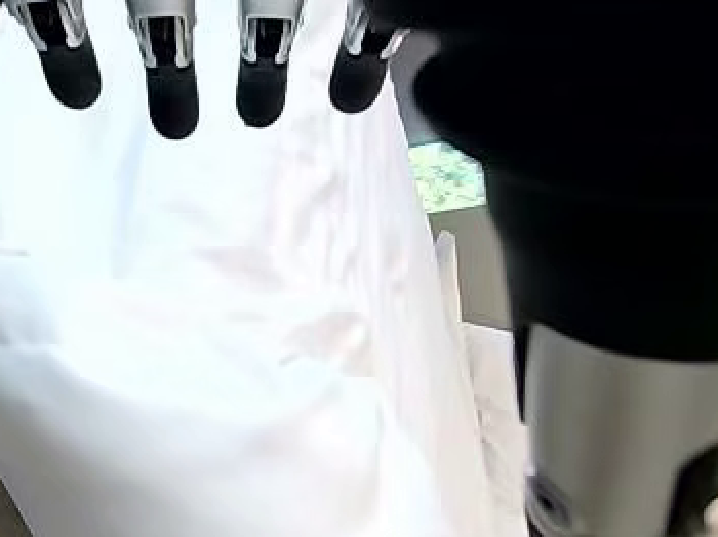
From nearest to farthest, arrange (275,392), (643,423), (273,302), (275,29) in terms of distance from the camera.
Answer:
(643,423)
(275,29)
(275,392)
(273,302)

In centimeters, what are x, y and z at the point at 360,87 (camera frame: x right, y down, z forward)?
(0.0, -5.1, 17.9)

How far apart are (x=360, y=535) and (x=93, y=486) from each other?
0.118 metres

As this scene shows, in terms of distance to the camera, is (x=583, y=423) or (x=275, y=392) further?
(x=275, y=392)

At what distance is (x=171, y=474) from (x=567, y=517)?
18.7 centimetres

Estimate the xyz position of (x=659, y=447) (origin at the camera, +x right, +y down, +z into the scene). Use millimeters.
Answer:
(35, 21, 83)

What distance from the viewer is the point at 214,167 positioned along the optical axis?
36.3 centimetres

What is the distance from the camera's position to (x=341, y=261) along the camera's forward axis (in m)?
0.397

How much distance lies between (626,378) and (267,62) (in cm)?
12.5

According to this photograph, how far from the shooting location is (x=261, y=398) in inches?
11.18

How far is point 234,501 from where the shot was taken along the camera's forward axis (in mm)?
255

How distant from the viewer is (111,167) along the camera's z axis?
35.2 cm

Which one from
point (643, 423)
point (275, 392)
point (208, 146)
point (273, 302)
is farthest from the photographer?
point (208, 146)

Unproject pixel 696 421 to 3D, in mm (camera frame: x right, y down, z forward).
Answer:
(37, 17, 79)

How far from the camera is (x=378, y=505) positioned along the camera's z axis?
305mm

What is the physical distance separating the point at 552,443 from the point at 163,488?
19.4 cm

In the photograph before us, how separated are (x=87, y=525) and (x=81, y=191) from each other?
185 millimetres

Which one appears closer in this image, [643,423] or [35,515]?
[643,423]

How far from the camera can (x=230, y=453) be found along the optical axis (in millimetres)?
262

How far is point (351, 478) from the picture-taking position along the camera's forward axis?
0.297 m

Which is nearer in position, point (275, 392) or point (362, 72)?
point (362, 72)

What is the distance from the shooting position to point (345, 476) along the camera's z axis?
29.4 cm

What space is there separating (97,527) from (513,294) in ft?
0.708
